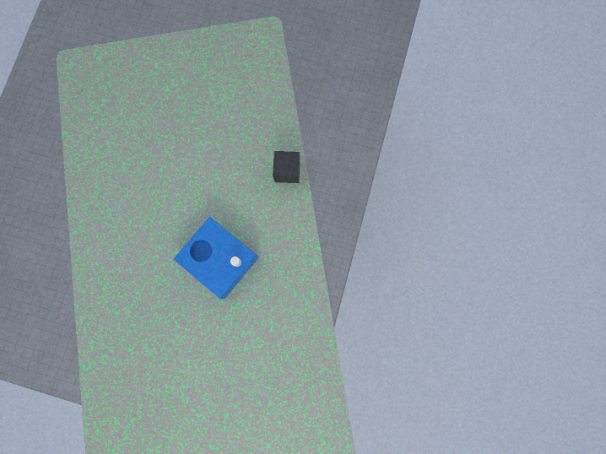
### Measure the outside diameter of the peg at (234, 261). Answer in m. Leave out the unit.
0.011

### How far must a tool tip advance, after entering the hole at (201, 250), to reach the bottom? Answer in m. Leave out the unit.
0.017

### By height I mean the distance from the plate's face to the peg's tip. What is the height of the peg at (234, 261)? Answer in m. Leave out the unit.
0.015

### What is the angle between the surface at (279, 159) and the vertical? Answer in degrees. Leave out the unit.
90

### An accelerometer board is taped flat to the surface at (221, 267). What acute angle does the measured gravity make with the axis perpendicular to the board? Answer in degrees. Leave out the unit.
0

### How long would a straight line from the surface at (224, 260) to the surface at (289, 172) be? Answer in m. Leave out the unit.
0.140

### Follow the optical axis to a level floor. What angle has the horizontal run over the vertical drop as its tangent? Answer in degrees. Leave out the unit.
10

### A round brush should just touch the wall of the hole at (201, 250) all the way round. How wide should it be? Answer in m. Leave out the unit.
0.028

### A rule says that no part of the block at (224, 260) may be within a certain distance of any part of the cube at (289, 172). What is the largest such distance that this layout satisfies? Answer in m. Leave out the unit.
0.092

